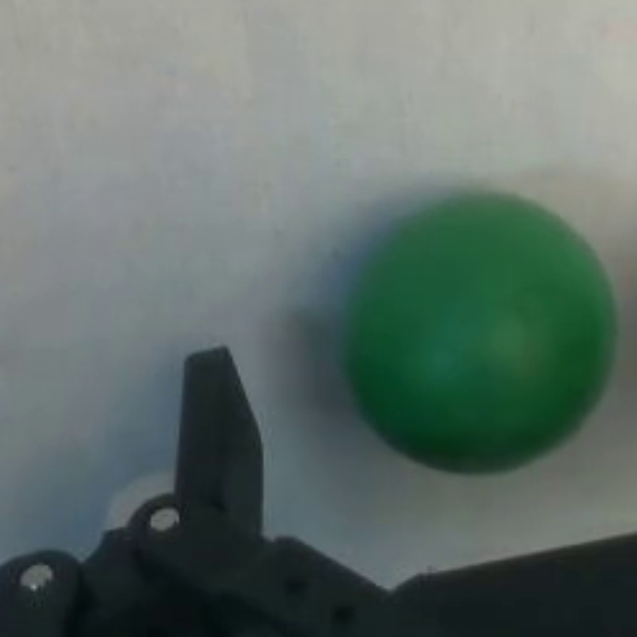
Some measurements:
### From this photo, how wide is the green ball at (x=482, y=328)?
Approximately 0.041 metres.

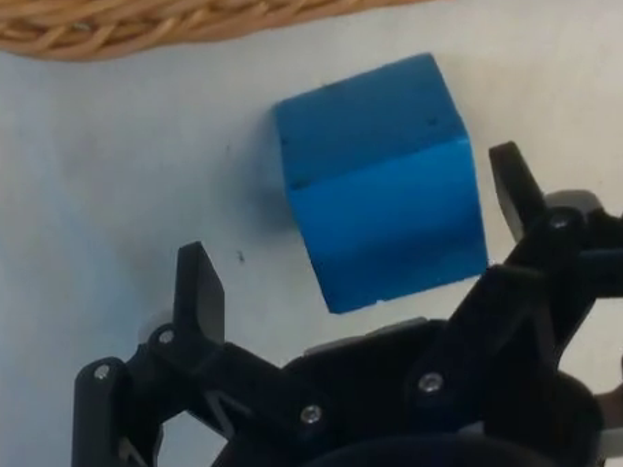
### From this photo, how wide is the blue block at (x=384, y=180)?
Approximately 0.049 metres.

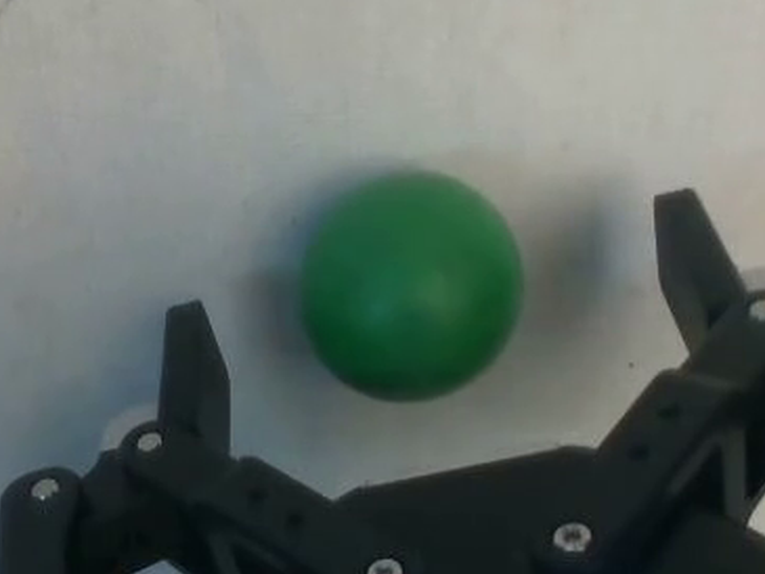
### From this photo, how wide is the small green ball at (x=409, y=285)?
Approximately 0.040 metres.

